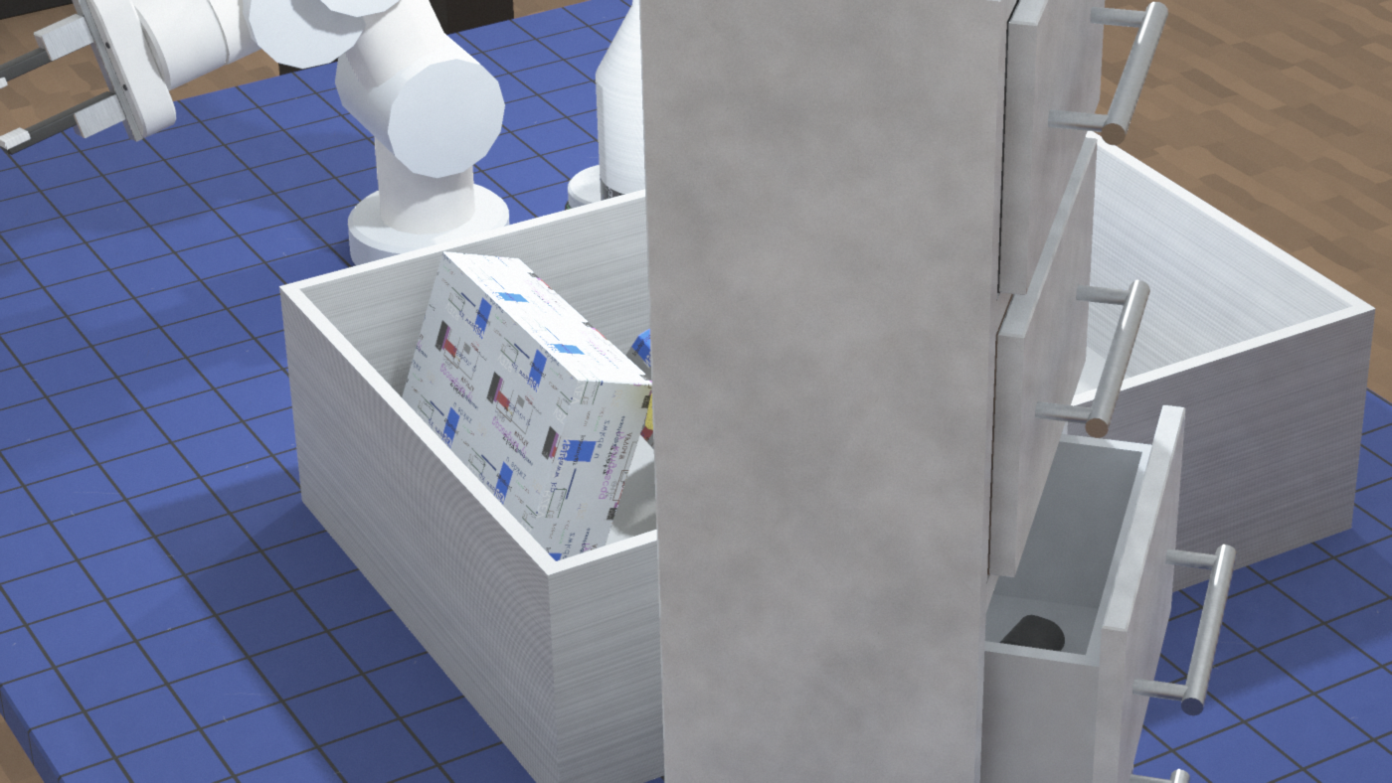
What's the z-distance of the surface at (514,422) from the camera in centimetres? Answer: around 190 cm
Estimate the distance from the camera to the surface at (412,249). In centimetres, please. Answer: around 231 cm
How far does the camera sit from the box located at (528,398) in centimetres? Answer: around 189 cm
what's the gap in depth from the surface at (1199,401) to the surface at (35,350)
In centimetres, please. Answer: around 38 cm
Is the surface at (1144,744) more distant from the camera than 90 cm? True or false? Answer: true
